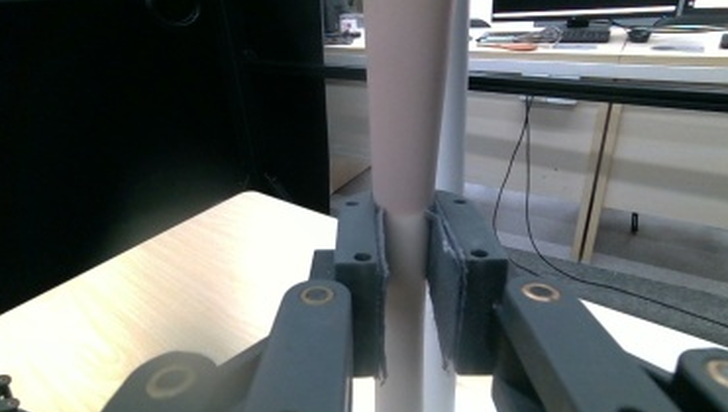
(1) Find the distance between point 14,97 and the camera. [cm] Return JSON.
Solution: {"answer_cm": 114.6}
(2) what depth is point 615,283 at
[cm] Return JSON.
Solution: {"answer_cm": 146.7}
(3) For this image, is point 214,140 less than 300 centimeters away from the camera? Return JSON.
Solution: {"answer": true}
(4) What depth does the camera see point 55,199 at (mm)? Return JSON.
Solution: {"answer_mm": 1274}
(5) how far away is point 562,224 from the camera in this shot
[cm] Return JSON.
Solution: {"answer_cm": 176.1}
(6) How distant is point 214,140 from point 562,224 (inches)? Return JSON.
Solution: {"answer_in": 57.1}
